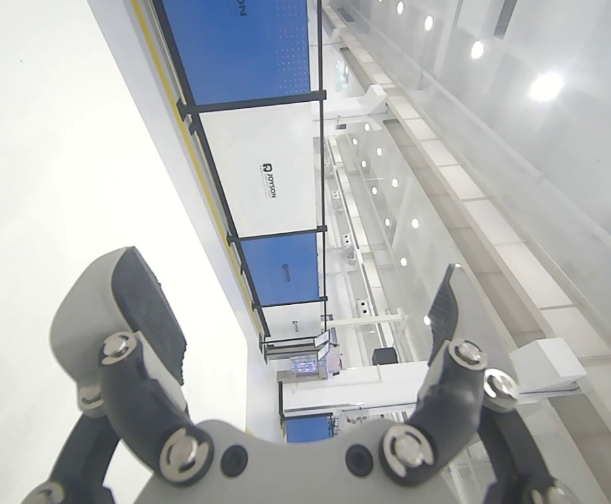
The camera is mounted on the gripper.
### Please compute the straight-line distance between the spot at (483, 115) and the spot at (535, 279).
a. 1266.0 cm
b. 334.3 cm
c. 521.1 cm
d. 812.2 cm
b

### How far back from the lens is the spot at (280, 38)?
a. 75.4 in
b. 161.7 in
a

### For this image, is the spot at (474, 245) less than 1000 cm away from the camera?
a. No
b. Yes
b

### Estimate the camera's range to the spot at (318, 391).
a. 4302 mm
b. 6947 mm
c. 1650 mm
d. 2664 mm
a

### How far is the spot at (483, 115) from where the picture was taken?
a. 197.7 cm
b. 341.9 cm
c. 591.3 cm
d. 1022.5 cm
c

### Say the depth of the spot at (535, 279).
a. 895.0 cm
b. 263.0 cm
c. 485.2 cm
c

